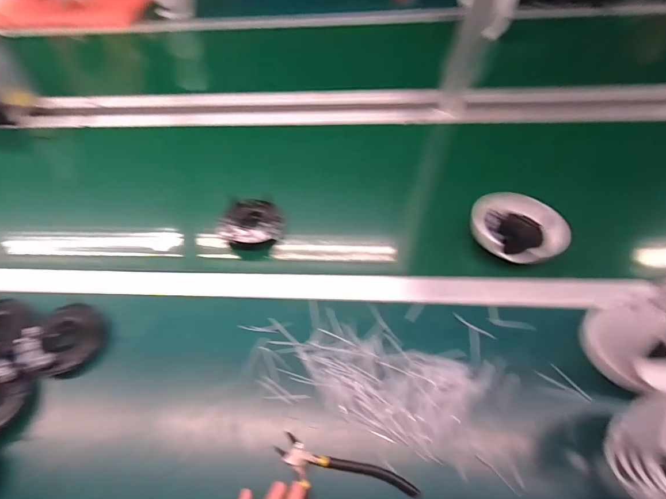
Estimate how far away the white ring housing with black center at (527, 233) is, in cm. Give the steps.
Edges: (470, 210), (569, 245)
True size ≈ 15.6 cm
Size in the image = √((569 − 470)² + (245 − 210)²) = 105 px
Focal length ≈ 330 px
Distance from the camera = focal length × true size ÷ size in the image = 330 × 15.6 ÷ 105 = 49.0 cm
